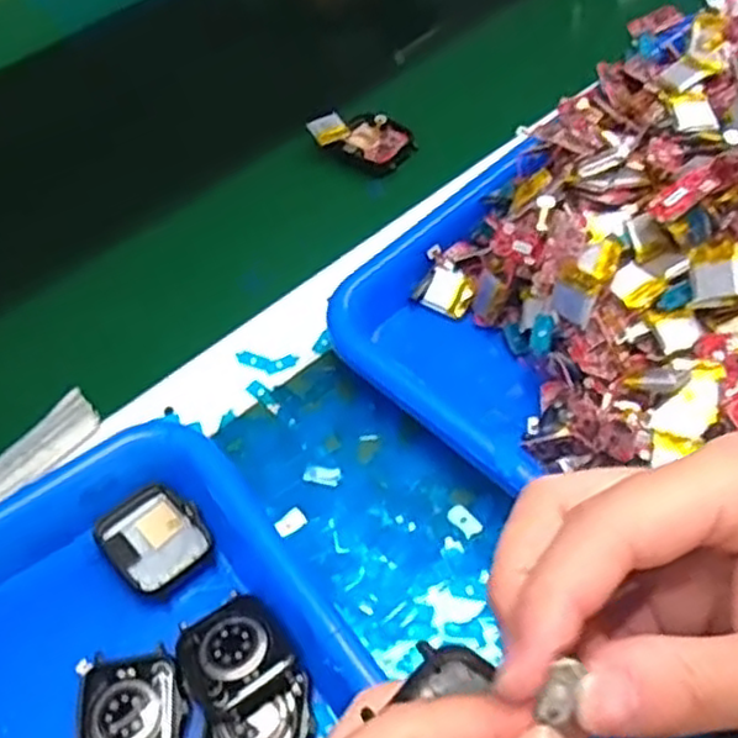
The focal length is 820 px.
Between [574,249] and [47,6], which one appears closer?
[574,249]

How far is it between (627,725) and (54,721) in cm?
21.6

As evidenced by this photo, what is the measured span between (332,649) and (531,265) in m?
0.179

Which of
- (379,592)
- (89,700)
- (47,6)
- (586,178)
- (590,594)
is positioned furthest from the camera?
(47,6)

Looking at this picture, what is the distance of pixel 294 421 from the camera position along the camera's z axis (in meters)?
0.375

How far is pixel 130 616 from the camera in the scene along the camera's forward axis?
0.319 m

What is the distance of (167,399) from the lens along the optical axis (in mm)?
383

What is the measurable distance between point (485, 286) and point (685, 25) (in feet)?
0.704

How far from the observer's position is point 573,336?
340 millimetres

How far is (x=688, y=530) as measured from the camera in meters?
0.191

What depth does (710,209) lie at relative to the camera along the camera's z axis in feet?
1.122

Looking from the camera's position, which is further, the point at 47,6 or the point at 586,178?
the point at 47,6

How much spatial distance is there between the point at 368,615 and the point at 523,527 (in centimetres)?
11.8

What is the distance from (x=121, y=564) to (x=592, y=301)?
0.216 meters

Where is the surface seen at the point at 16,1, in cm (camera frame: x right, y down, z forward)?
(-27.0, -28.1, 62.4)

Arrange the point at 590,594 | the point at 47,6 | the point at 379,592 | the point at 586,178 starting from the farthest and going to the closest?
the point at 47,6
the point at 586,178
the point at 379,592
the point at 590,594

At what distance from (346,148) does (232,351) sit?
0.153 metres

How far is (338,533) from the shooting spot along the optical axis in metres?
0.341

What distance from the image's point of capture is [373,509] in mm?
348

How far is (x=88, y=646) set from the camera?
1.035 ft

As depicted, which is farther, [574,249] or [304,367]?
[304,367]

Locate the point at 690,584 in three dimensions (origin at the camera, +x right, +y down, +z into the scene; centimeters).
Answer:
(9.0, 6.1, 23.3)

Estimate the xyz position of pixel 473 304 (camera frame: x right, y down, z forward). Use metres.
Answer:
(0.049, -0.030, 0.389)
